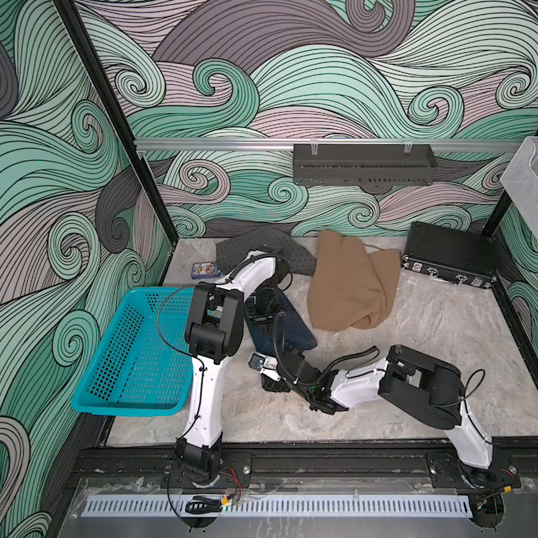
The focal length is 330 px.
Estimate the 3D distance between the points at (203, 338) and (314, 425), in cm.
39.9
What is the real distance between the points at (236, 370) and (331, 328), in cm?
29.6
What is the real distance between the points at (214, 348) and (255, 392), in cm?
33.8
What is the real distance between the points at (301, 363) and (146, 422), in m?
0.45
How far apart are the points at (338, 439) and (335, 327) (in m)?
0.30
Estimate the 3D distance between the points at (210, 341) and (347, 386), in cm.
27.9
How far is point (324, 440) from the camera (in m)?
0.81
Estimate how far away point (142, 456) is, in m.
0.78
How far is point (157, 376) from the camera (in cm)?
89.5
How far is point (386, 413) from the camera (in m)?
0.84
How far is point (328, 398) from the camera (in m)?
0.67
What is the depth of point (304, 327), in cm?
98.4
